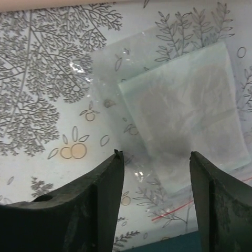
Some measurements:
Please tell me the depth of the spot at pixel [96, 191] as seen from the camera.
8.6 centimeters
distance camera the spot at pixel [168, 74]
13.0 centimeters
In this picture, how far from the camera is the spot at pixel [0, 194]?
15.9 centimeters
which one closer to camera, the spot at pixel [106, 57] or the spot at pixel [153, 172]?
The spot at pixel [106, 57]
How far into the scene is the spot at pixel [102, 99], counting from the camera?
13.8 centimeters
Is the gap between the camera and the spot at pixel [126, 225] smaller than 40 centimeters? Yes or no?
Yes
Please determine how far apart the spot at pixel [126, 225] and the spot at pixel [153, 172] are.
5.1 centimeters
